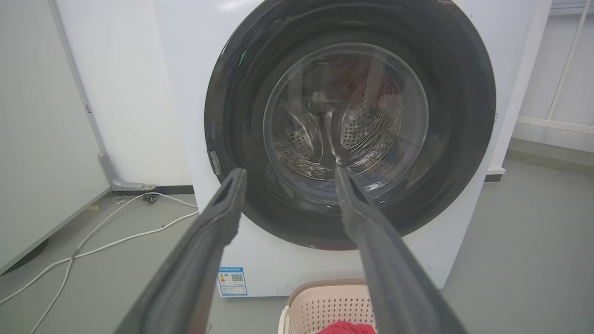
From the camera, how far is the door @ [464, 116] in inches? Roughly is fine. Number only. 15
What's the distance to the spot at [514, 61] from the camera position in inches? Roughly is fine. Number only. 14
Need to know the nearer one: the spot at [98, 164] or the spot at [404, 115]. spot at [404, 115]
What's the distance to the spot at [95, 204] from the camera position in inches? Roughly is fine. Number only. 43
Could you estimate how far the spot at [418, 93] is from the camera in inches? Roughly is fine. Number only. 16
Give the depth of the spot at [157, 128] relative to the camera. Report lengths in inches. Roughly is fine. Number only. 40
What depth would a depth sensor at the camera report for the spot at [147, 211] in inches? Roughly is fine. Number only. 41
